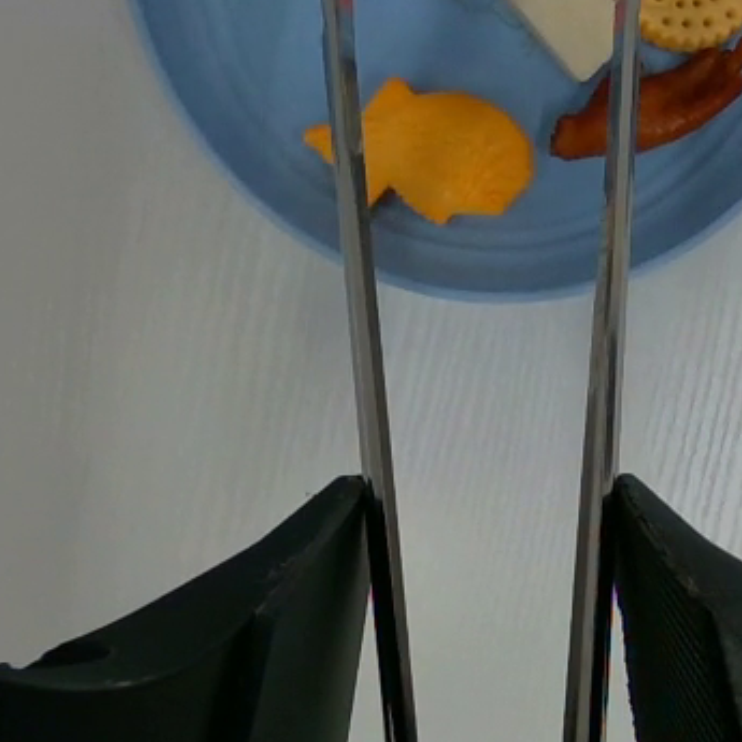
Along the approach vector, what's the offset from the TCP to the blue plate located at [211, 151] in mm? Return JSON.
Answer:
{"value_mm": 108}
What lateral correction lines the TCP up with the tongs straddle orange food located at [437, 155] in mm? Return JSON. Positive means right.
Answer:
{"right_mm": -14}
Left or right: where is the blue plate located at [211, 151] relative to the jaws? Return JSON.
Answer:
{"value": "left"}
